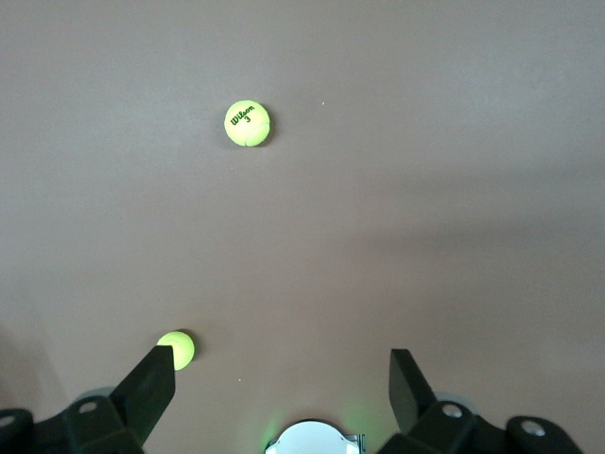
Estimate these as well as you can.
Question: Looking at this photo, what's the depth of the spot at (337, 242)?
Answer: approximately 63.8 cm

Question: Say whether the spot at (161, 366) sits closer to the lens than the spot at (249, 213) does. Answer yes or no.
Answer: yes

Question: I need to know which of the spot at (72, 328) and the spot at (439, 108) is farther from the camera.
Answer: the spot at (72, 328)

